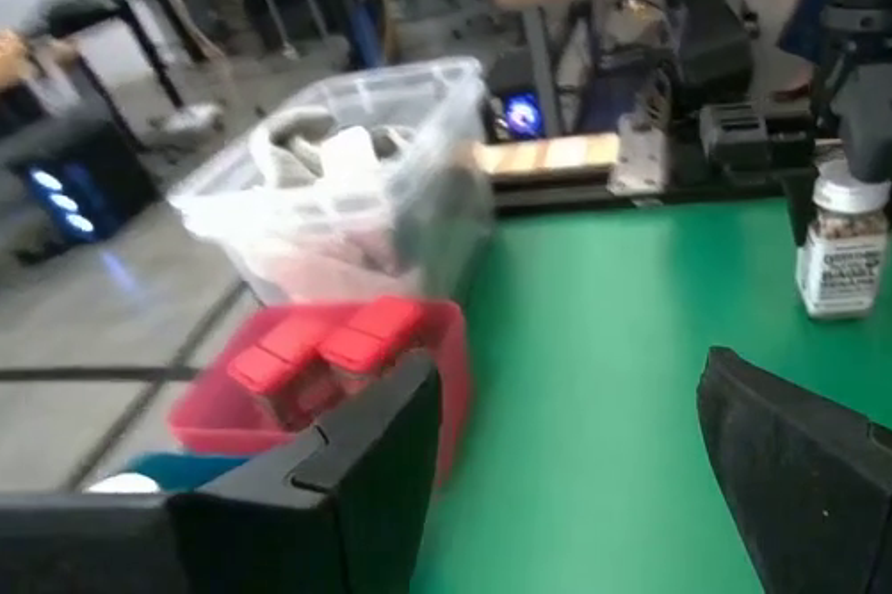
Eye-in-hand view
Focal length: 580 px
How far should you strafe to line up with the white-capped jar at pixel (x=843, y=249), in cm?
right: 19.6

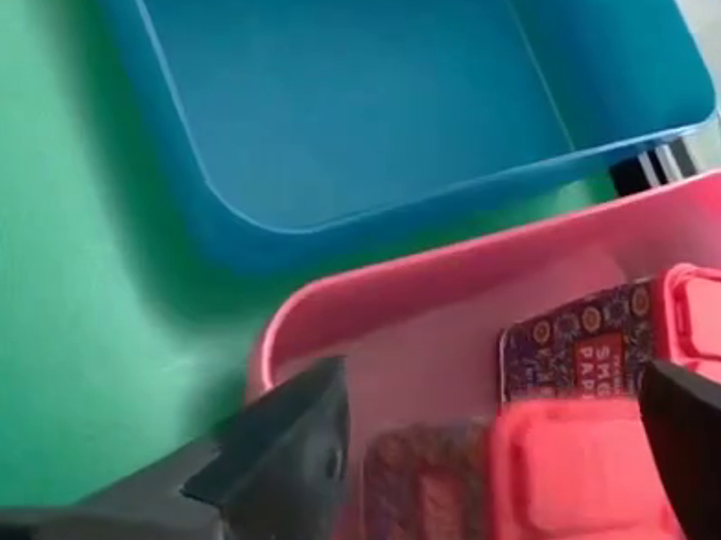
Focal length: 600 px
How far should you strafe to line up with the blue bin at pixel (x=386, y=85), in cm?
left: 3.2

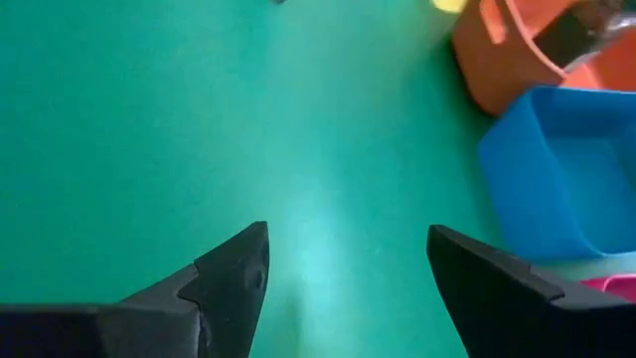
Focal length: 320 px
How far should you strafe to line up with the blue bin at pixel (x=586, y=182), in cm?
right: 24.3

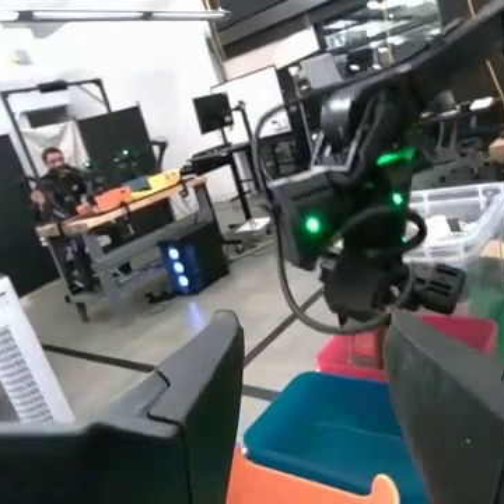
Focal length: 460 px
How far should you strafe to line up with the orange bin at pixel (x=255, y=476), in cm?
left: 2.5

